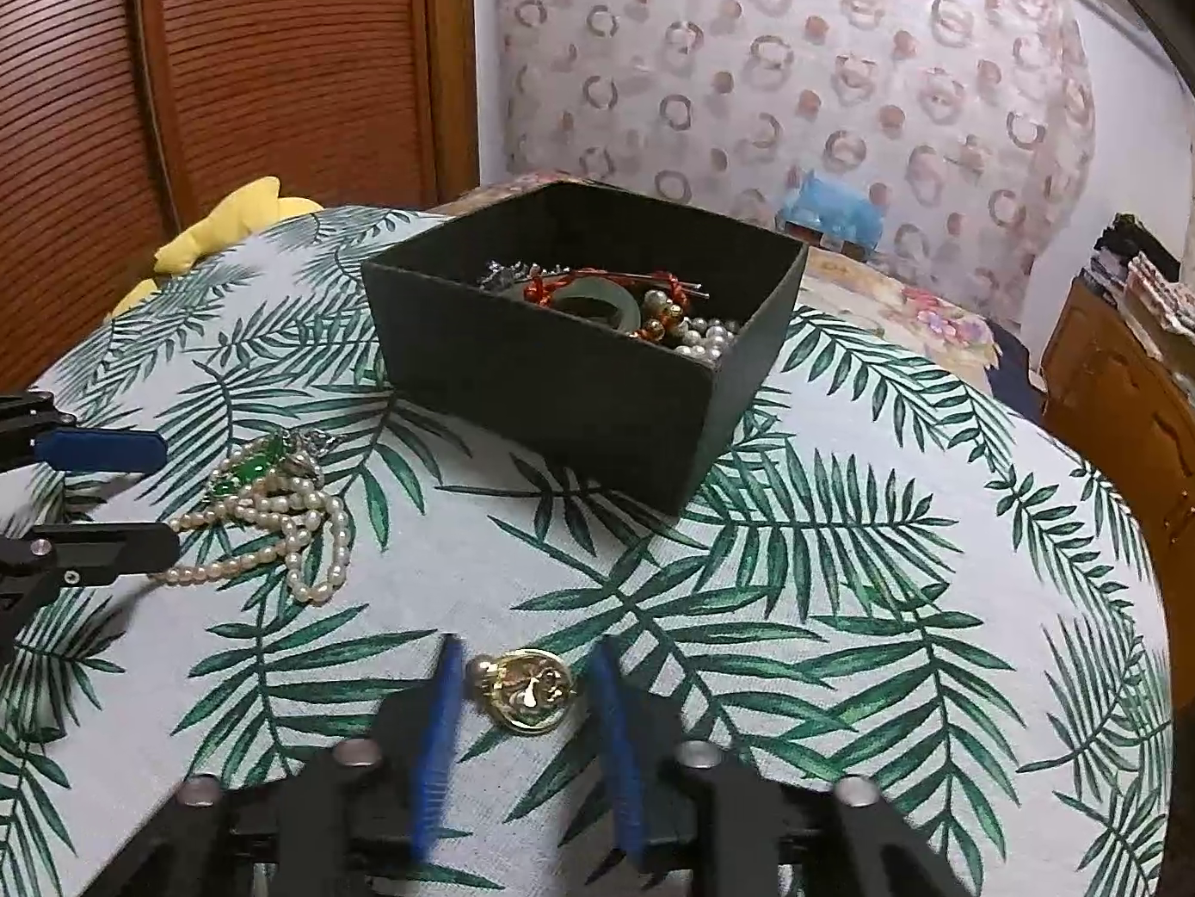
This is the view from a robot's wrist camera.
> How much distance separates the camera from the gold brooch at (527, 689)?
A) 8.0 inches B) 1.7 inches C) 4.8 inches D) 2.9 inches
C)
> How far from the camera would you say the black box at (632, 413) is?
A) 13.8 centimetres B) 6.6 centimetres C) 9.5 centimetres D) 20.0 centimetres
A)
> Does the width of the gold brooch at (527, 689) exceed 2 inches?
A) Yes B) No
B)
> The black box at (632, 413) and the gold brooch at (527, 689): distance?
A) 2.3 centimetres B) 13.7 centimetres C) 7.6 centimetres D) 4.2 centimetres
C)
